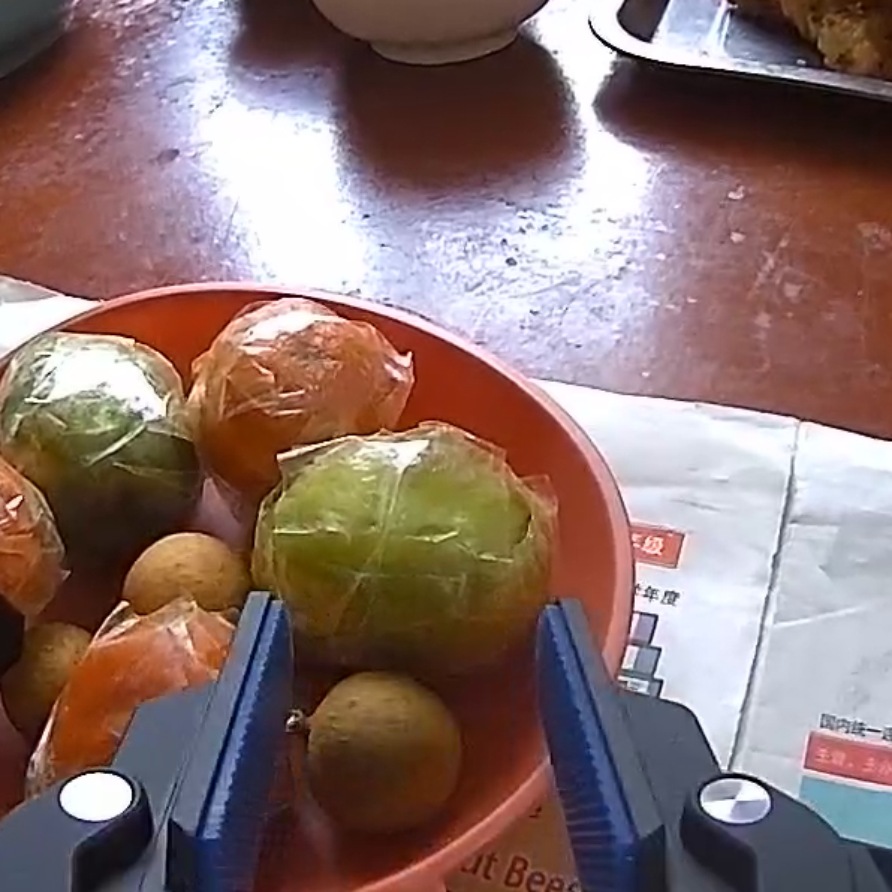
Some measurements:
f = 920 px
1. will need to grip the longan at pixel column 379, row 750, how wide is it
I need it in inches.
About 0.9 in.
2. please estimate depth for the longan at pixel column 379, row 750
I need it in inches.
About 5.0 in.
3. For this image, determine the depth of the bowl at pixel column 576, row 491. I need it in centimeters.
About 16.1 cm.
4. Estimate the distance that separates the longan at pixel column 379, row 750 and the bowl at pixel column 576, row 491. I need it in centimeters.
About 5.9 cm.
